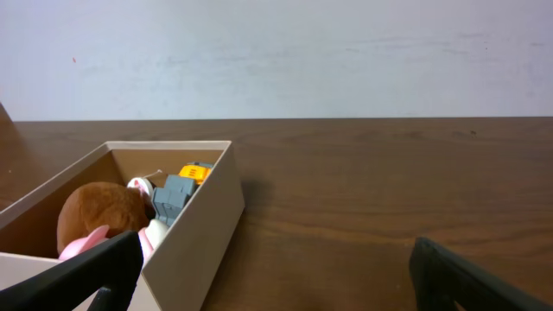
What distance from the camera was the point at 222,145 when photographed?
0.335m

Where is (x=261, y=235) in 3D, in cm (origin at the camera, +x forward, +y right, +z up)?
(33.7, -1.5, -9.7)

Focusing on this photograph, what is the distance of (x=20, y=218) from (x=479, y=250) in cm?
46.1

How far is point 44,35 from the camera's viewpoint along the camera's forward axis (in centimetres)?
67.2

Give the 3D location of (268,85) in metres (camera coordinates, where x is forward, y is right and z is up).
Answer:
(0.596, -0.012, 0.145)

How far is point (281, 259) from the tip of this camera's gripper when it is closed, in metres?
0.222

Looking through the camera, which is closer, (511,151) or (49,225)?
(49,225)

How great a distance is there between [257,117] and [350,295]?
1.493 ft

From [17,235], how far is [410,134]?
1.851 feet

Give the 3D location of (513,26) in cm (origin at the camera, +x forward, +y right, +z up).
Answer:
(44.5, 38.4, 20.5)

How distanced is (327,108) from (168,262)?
0.465m

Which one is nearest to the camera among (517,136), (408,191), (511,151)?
(408,191)

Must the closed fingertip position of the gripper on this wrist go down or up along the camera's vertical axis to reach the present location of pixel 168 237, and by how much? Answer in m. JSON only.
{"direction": "down", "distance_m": 0.027}

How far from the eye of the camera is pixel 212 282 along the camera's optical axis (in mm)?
288

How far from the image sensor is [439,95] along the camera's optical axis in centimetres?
52.5

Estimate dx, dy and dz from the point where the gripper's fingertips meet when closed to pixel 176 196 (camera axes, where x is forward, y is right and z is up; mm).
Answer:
(191, -99, -8)

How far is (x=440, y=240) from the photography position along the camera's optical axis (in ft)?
0.981

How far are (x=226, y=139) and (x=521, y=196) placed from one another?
46.9cm

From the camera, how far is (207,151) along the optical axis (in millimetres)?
342

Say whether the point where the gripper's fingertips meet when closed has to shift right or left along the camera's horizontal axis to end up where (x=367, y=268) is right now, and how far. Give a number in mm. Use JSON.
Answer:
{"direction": "right", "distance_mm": 94}

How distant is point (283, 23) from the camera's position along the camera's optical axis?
52.5 cm

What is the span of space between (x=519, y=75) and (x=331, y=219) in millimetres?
435

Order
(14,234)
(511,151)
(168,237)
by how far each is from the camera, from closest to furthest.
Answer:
(168,237) < (14,234) < (511,151)

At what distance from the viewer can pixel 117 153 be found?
1.257 ft

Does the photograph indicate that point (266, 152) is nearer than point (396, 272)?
No

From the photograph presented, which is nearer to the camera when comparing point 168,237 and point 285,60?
point 168,237

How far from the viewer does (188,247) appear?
0.236m
